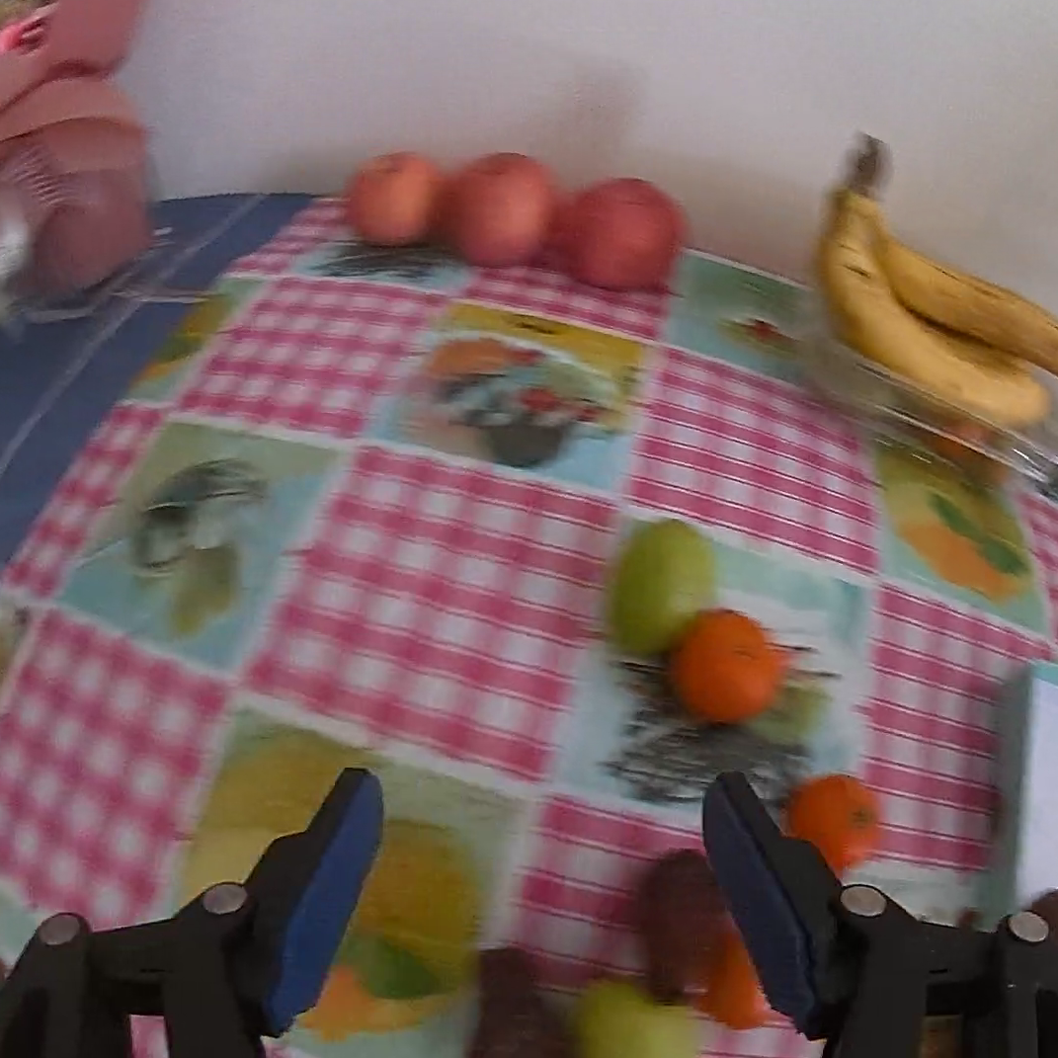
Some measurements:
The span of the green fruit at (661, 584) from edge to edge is 3.9 cm.
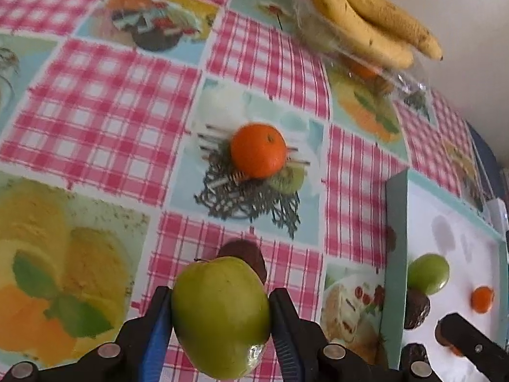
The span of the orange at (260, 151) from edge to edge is 3.9 cm.
